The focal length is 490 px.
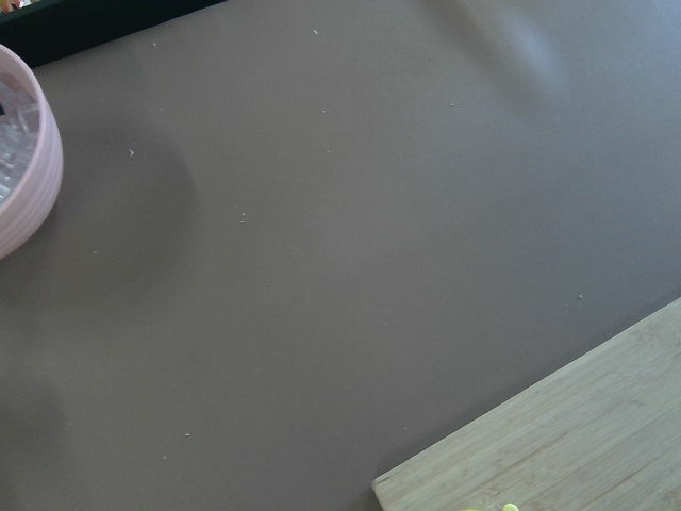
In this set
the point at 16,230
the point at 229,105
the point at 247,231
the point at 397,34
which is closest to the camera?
the point at 16,230

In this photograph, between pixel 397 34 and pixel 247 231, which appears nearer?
pixel 247 231

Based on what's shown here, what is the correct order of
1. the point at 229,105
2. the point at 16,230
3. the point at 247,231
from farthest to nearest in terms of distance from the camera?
1. the point at 229,105
2. the point at 247,231
3. the point at 16,230

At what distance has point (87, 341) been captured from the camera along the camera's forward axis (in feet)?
1.300

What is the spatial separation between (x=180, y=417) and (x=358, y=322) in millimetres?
156

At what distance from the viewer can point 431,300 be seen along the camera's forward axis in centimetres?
41.3

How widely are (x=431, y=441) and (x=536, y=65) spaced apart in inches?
14.65

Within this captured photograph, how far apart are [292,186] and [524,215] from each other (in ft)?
0.682

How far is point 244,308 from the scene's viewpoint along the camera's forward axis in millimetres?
407

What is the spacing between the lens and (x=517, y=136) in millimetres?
464

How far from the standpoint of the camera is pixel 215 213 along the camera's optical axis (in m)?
0.433

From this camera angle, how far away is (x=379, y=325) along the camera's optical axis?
0.405 metres

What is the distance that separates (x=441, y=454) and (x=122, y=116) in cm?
40.4

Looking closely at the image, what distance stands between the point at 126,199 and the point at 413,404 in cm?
30.0

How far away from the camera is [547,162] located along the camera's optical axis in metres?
0.457

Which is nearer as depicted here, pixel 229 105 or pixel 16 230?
pixel 16 230

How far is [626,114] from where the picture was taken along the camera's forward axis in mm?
476

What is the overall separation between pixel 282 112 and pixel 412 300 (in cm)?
21.5

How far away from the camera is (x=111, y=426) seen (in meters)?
0.376

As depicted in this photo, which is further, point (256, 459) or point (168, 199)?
point (168, 199)

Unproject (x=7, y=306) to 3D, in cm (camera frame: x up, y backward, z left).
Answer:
(-3.9, -40.4, 27.3)

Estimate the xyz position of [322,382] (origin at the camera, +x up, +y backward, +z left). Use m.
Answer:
(-0.098, -0.390, 0.014)

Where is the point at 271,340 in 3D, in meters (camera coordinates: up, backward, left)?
(-0.066, -0.399, 0.056)
